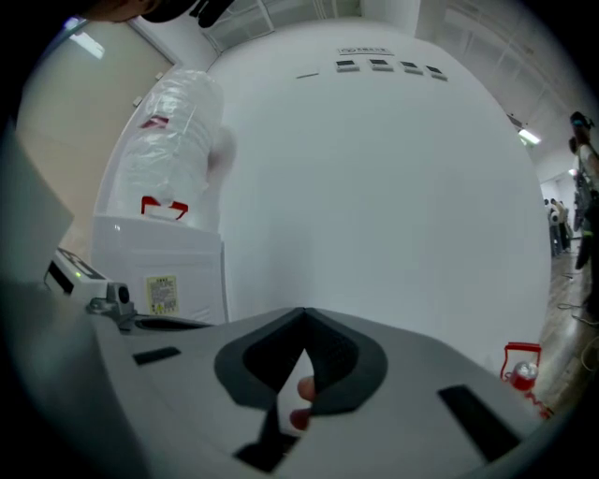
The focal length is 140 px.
Query: Estimate the distance from the camera to the point at (278, 166).
Result: About 329 mm
Query: Which one is deeper in the image, the point at (384, 172) or the point at (233, 224)?
Result: The point at (233, 224)
Query: If I'm looking through this camera, how far away is the point at (402, 157)?
Result: About 257 mm
Query: How far from the camera would you say the point at (300, 293) is?
Result: About 287 mm
Query: depth of the point at (411, 298)
Result: About 231 mm
Query: Tell me if the point at (363, 195) is beyond 190 mm from the camera. Reply YES or NO.
Result: YES
Query: The point at (233, 224) and the point at (411, 298): distance?
Result: About 445 mm
Query: What is the true 3D distance from the point at (300, 293) to the point at (363, 195)?
Result: About 245 mm
